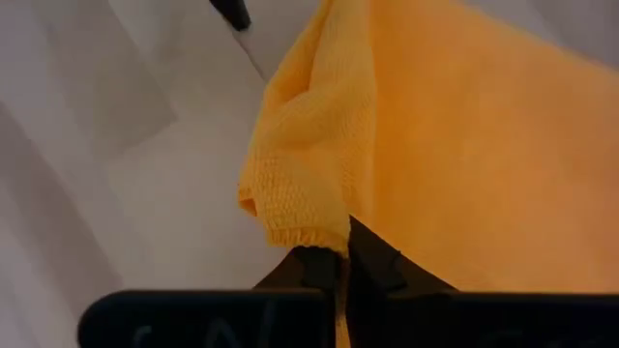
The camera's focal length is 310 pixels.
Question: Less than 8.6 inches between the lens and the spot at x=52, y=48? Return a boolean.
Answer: true

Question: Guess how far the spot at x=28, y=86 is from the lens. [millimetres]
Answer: 156 millimetres

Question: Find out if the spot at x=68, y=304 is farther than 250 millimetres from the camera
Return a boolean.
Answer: false

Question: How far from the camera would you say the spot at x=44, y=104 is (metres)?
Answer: 0.154 metres

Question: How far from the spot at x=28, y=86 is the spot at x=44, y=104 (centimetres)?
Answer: 1.3 centimetres

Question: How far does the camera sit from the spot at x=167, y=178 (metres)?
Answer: 0.147 metres

